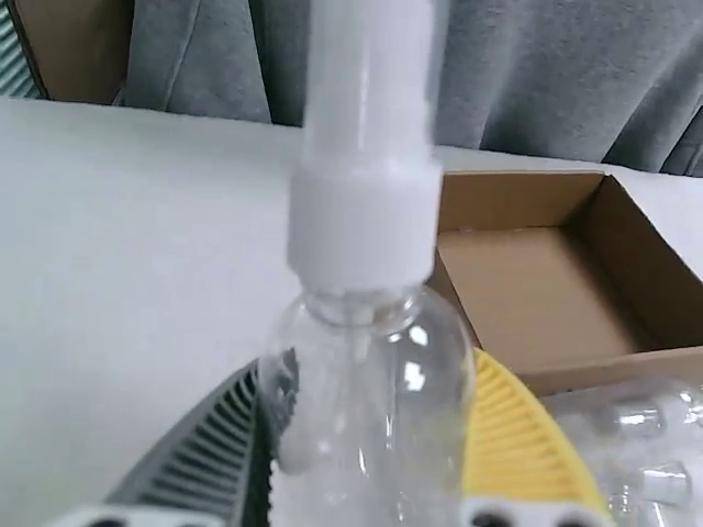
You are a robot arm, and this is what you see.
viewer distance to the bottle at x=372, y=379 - 118 millimetres
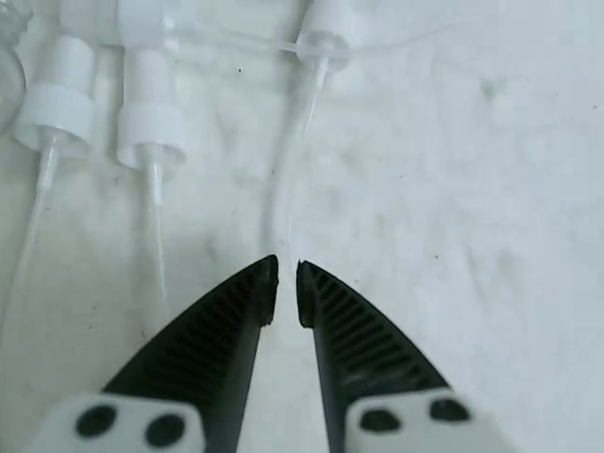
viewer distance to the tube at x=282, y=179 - 176 millimetres
